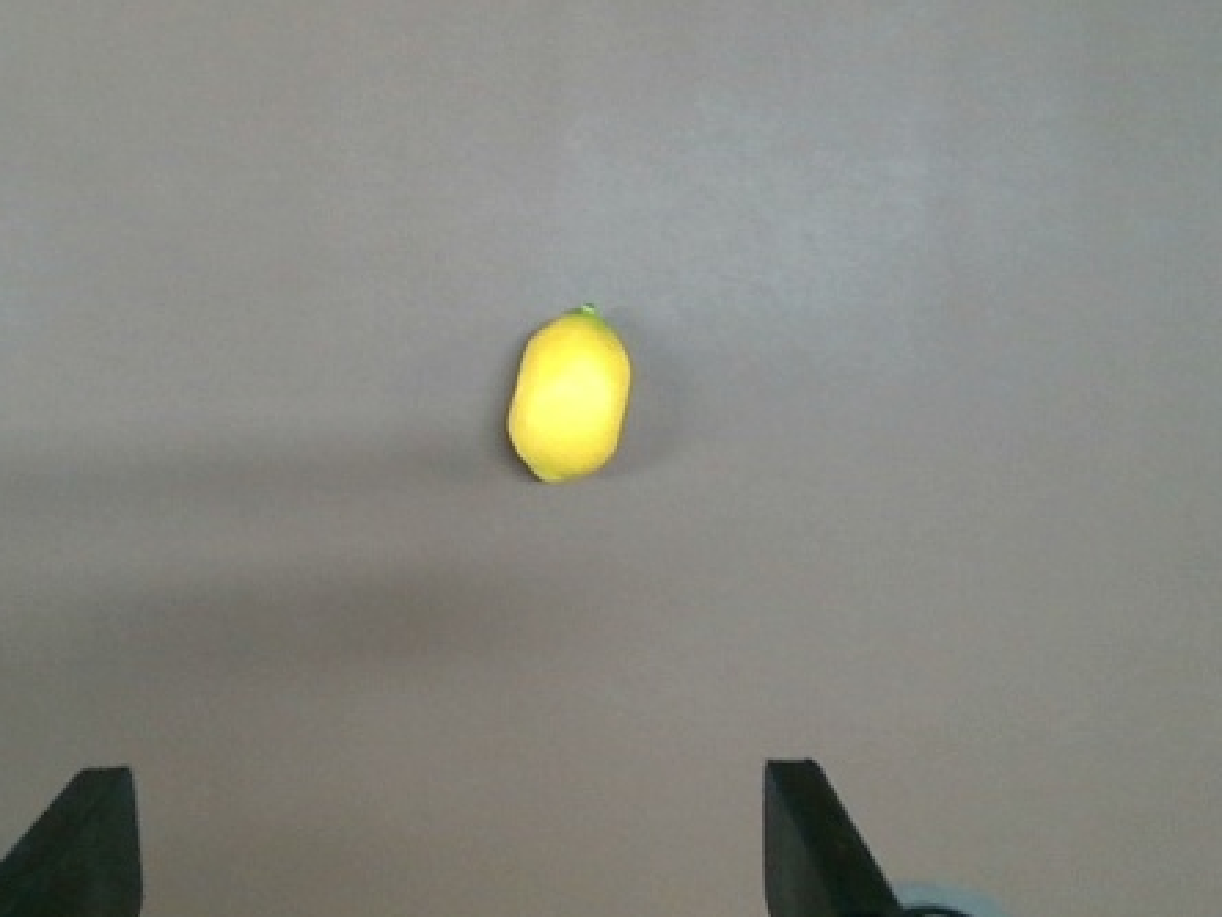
Q: Could a parallel gripper set to 9 centimetres close around the lemon?
A: yes
Q: Next: overall length of the lemon. No need to be exact. Say it as you would aloud.
A: nine centimetres
Q: How far into the scene is the lemon, counting from the camera? No need to be exact. Say it as you would aloud.
A: fifty-three centimetres
